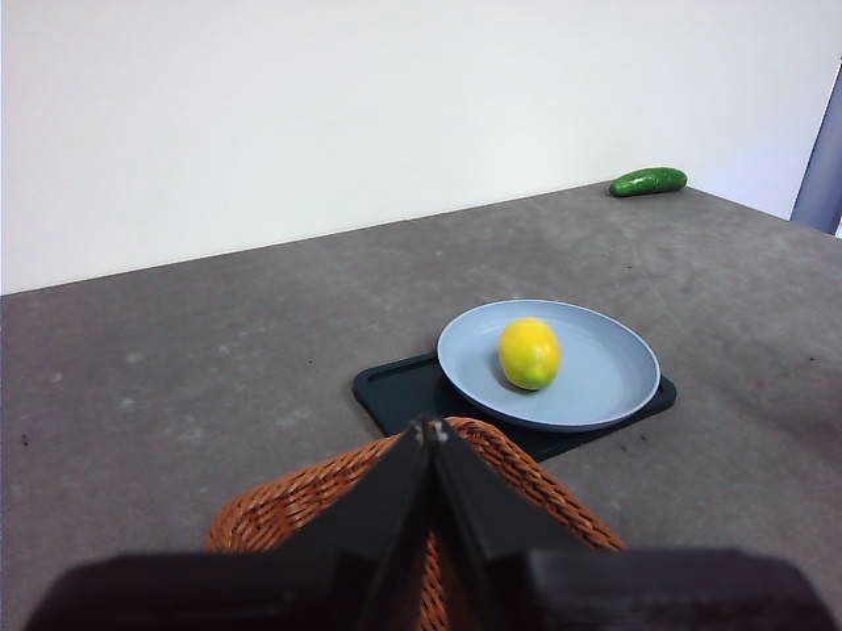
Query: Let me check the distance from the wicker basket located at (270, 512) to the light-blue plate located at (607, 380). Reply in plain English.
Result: Going straight from the wicker basket located at (270, 512) to the light-blue plate located at (607, 380) covers 34.0 cm.
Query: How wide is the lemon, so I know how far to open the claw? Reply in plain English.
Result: Side to side, the width of the lemon is about 5.4 cm.
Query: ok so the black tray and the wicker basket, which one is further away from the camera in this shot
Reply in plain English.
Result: Of the black tray and the wicker basket, the more remote from the camera is the black tray.
